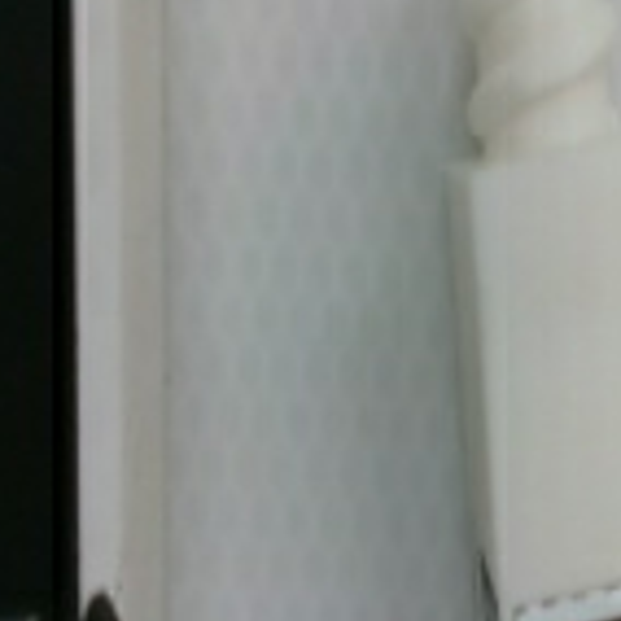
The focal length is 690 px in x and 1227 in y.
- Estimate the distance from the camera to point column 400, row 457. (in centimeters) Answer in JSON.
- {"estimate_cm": 13.5}
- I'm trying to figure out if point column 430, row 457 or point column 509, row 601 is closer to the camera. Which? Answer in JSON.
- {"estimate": "point column 509, row 601"}
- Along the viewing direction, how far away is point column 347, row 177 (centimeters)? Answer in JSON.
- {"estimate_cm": 13.2}
